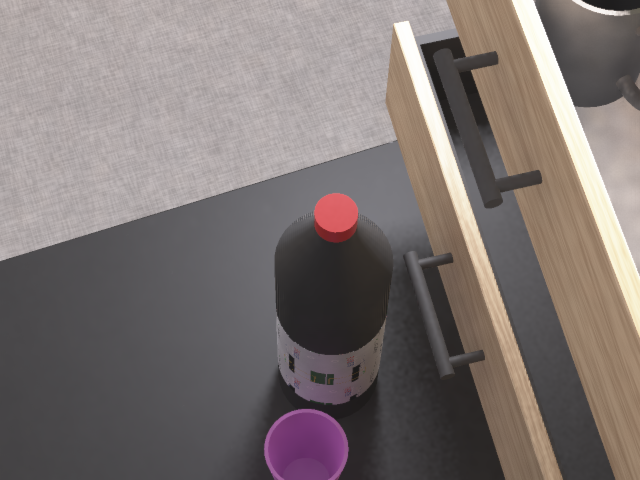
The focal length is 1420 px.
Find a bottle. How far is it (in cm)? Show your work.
Location: (331, 307)
Opposite edges: (276, 306), (387, 306)
Size in the image = 387 - 276 = 111 px
True size ≈ 8.4 cm
Depth = focal length · true size / size in the image = 1420 · 8.4 / 111 = 107.5 cm
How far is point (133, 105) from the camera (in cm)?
236.8
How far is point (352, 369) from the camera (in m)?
1.134
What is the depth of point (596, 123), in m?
0.873
